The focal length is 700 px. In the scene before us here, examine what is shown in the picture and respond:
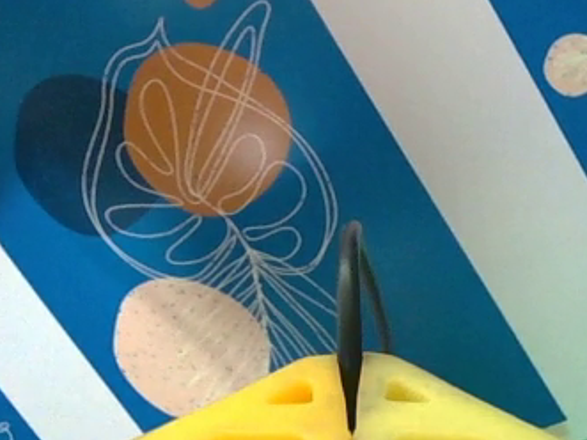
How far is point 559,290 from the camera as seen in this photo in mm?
612

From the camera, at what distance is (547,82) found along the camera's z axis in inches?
21.22

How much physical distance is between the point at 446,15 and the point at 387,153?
128 mm

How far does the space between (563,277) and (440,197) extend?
130 millimetres

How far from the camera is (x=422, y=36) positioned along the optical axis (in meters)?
0.55

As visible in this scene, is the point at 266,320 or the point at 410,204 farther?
the point at 266,320

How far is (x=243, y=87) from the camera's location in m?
0.61

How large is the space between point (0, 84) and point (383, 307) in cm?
41.7

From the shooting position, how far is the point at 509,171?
1.895 ft

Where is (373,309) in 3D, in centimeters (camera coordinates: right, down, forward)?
(7.6, 8.3, 66.6)

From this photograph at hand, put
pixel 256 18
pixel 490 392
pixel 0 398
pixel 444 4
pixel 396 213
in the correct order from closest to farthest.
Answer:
pixel 444 4
pixel 256 18
pixel 396 213
pixel 490 392
pixel 0 398

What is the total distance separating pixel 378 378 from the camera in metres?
0.09

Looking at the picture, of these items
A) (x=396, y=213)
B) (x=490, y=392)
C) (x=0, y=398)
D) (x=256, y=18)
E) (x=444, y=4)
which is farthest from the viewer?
(x=0, y=398)

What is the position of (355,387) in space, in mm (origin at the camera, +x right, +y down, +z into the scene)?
(7, 19, 84)

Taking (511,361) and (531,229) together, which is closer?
(531,229)

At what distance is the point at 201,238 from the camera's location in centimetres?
68.0

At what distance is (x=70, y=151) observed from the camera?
67.6cm

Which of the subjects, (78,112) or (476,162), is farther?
(78,112)

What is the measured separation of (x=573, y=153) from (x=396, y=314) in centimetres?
22.2

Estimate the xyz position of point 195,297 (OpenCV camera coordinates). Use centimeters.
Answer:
(-9.5, 7.5, 71.0)

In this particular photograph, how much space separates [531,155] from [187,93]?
303 millimetres

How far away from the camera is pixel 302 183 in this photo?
630 millimetres

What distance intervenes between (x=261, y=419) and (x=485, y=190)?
54.2 cm
